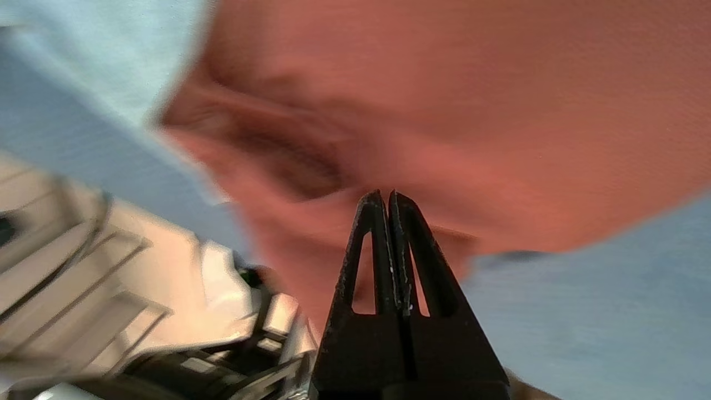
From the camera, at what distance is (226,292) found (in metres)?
0.94

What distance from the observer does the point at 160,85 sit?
0.20 m

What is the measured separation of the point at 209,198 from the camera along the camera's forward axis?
233 millimetres

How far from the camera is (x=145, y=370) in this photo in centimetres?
47.4

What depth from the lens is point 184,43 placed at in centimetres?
18.8
